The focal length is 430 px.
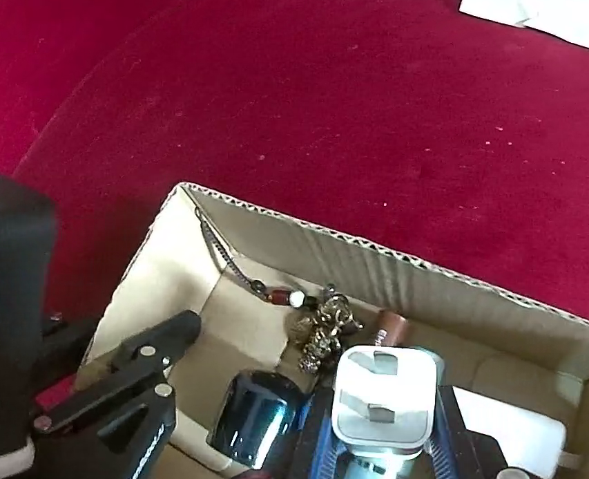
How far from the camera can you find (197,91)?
0.325 metres

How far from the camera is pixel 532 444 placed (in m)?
0.118

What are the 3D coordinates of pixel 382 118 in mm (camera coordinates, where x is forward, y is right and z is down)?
(258, 53, -77)

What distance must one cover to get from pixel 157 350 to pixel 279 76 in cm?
21.6

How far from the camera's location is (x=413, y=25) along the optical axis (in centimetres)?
29.9

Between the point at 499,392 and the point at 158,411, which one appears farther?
the point at 499,392

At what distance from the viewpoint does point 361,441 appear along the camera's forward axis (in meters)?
0.097

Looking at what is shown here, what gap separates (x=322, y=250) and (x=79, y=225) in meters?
0.216

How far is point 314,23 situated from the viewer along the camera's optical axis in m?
0.331

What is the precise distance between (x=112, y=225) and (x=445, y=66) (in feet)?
0.838

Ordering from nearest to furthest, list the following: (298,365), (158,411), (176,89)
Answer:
(158,411) → (298,365) → (176,89)

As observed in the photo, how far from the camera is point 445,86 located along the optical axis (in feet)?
0.846

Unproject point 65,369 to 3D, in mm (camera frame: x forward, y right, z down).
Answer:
(169, -108, 54)

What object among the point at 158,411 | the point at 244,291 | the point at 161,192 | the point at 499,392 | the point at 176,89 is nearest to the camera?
the point at 158,411

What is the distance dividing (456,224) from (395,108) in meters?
0.093

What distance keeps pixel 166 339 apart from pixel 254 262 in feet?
0.218

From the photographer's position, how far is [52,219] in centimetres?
8.9

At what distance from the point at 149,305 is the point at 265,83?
0.625 ft

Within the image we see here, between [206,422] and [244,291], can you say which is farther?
[244,291]

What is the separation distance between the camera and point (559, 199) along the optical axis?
0.200 metres

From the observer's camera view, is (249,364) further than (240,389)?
Yes

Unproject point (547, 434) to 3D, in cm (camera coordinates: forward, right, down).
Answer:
(11.8, 8.7, 6.8)

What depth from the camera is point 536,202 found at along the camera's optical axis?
203 mm
